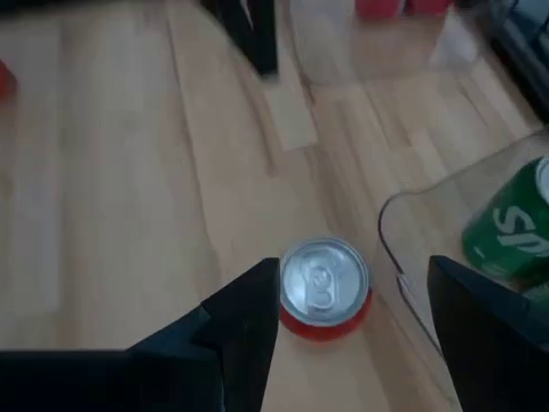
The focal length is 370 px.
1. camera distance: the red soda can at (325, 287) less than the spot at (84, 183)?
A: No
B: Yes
B
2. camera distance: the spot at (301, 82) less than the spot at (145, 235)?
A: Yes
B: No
B
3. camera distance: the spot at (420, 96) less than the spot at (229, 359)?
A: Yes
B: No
B
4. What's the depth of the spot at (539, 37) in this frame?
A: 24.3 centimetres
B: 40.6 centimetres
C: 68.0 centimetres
B
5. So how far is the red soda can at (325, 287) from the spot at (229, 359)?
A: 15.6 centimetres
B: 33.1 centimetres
A
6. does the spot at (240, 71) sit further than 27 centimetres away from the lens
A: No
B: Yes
B
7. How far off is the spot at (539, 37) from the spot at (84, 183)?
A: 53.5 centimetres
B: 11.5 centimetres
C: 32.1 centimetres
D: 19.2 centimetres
A
